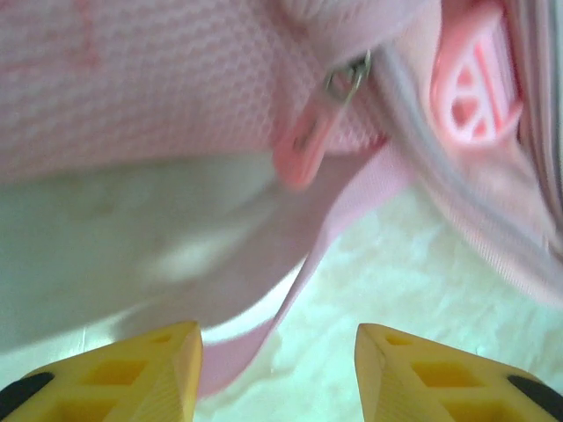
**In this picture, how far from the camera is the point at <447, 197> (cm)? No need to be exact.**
Approximately 15 centimeters.

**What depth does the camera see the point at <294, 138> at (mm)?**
I'd say 109 millimeters.

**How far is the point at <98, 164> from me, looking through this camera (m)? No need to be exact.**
Depth: 0.09 meters.

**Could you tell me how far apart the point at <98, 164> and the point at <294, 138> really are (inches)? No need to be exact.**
2 inches or so.

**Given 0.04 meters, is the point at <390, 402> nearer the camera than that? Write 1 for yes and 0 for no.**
0

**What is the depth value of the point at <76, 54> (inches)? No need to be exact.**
Around 3 inches.

